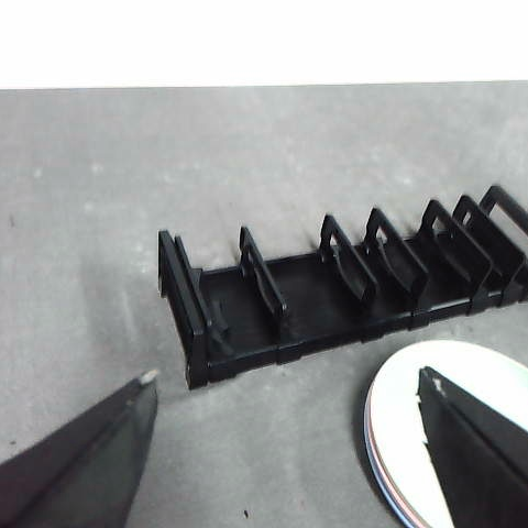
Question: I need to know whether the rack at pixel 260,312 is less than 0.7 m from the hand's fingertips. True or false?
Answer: true

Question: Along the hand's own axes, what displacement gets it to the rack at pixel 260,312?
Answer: 0.029 m left / 0.143 m down / 0.334 m forward

